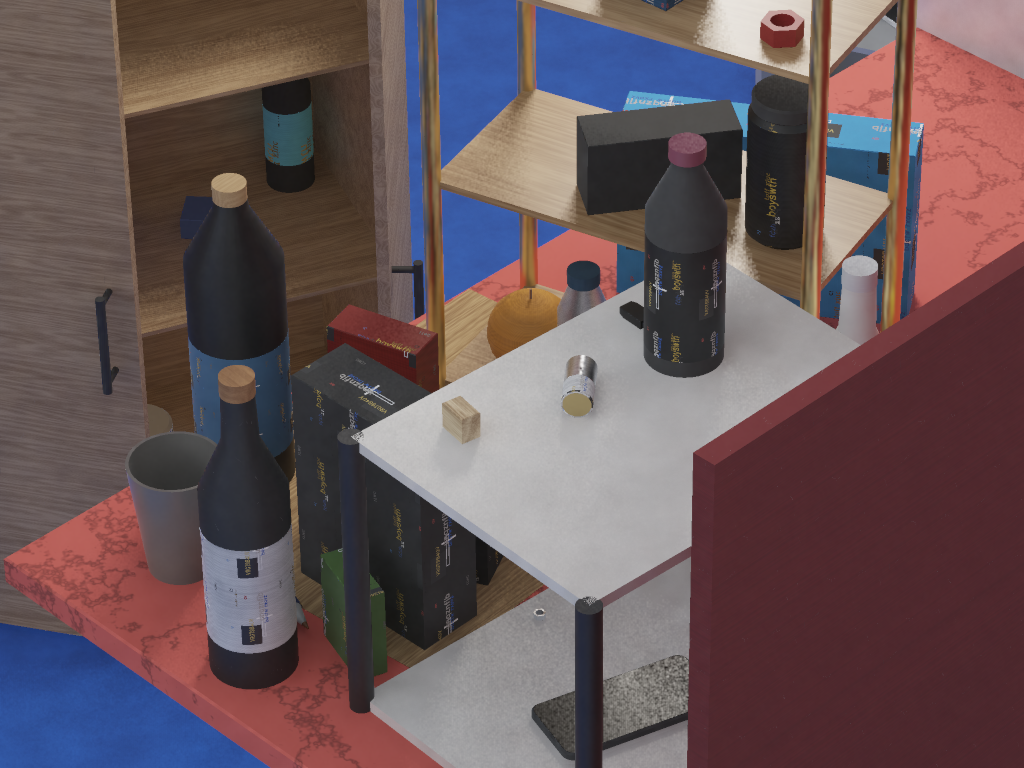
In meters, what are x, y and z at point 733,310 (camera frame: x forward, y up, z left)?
(3.446, 0.061, -0.183)

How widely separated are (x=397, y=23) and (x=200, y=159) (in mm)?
565

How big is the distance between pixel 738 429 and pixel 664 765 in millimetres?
625

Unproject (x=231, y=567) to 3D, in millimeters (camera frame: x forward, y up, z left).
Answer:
(3424, -151, 231)

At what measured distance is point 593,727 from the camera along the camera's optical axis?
3.204m

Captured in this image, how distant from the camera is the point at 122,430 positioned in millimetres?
4745

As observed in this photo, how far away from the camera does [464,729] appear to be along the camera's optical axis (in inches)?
135.55

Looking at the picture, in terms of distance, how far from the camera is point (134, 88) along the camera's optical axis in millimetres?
4771

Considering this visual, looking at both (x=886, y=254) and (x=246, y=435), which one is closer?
(x=246, y=435)

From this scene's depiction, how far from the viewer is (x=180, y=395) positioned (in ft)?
17.480

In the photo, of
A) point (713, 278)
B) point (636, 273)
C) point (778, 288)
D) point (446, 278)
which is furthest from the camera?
point (446, 278)

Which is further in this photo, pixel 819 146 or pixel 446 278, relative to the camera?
pixel 446 278

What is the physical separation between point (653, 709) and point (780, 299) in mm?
356

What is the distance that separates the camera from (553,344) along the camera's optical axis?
3.411 m

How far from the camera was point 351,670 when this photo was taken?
3.451 metres

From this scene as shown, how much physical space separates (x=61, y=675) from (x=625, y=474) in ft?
5.789

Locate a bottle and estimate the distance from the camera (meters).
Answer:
[247,547], 3.410 meters

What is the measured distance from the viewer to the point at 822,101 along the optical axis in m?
3.428
